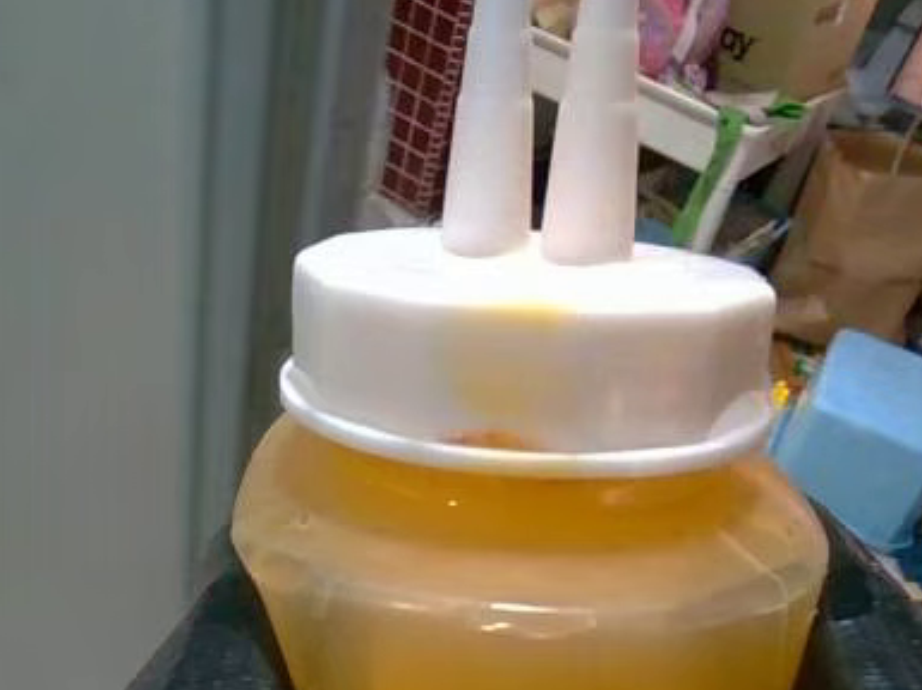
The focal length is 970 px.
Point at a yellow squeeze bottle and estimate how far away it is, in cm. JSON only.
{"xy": [525, 547], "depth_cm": 6.1}
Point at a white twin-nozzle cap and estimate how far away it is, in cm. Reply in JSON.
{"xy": [472, 343], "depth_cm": 5.9}
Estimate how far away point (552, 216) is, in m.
0.068
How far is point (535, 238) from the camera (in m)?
0.073
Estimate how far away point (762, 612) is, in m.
0.064
